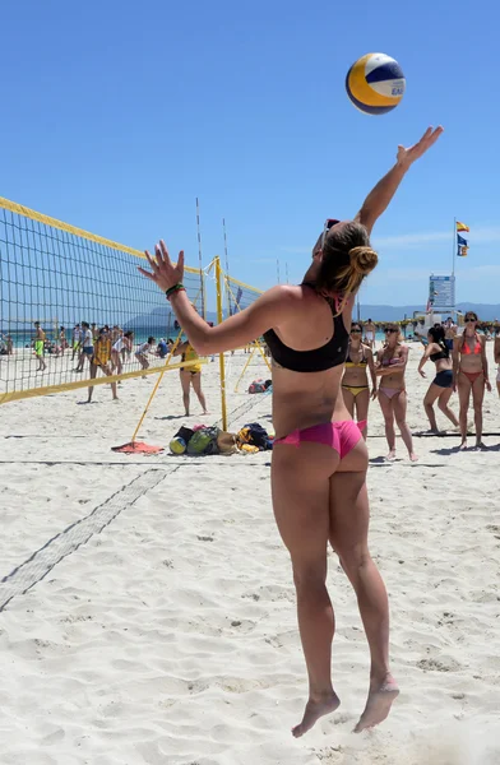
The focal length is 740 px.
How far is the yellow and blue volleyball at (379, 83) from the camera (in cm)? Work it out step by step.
Endpoints: (375, 52), (375, 115)
Actual size ~ 28.6 cm
Size in pixels = 115 - 52 = 63 px
Distance from the camera = focal length * actual size / size in pixels = 740 * 28.6 / 63 = 335.9 cm
